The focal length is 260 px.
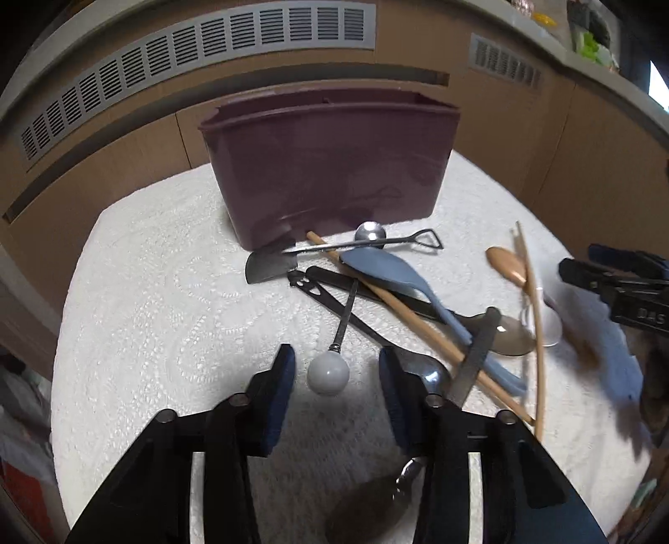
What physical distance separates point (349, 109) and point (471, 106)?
432mm

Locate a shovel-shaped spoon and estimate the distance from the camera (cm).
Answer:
(394,240), 19.1 cm

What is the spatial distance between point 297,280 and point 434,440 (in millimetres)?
139

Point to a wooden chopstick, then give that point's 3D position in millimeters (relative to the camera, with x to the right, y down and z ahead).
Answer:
(418, 322), at (51, 25, 150)

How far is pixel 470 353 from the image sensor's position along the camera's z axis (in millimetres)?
130

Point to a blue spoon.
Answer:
(397, 275)

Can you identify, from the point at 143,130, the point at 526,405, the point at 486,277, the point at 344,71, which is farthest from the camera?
the point at 344,71

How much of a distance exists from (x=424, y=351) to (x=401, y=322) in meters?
0.024

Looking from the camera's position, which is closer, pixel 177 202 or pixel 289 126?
pixel 289 126

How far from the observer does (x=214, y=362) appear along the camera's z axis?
140 mm

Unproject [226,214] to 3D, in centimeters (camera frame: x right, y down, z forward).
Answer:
(-10.5, -6.5, 22.8)

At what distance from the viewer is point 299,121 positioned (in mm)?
126

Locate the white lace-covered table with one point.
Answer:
[167, 301]

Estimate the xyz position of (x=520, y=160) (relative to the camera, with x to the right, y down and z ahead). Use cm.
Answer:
(51.8, -33.8, 51.9)

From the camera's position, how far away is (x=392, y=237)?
20.7 cm

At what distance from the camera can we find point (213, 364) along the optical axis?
13.9 centimetres

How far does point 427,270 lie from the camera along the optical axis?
7.26 inches

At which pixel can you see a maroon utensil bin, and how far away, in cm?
[330,167], 15.8 cm

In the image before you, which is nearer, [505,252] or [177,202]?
[505,252]

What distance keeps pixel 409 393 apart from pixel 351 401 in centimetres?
5.5

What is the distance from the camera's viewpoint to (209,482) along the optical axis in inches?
1.57

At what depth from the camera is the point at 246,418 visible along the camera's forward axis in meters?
0.067
